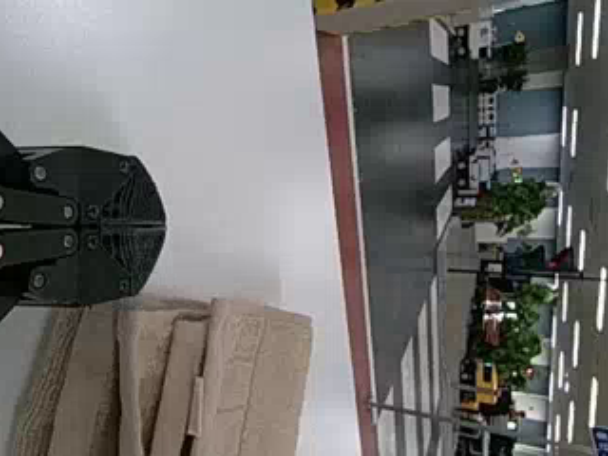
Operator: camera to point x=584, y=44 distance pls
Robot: 9.72 m
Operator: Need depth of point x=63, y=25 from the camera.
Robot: 0.19 m
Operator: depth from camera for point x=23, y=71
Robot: 0.18 m
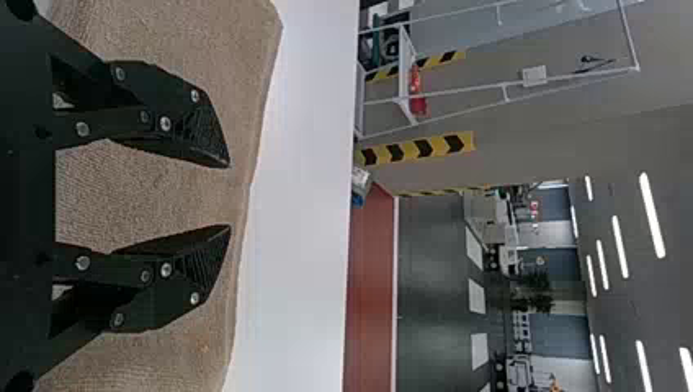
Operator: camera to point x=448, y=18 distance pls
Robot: 2.36 m
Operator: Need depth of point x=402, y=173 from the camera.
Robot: 2.58 m
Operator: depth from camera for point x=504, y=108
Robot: 2.06 m
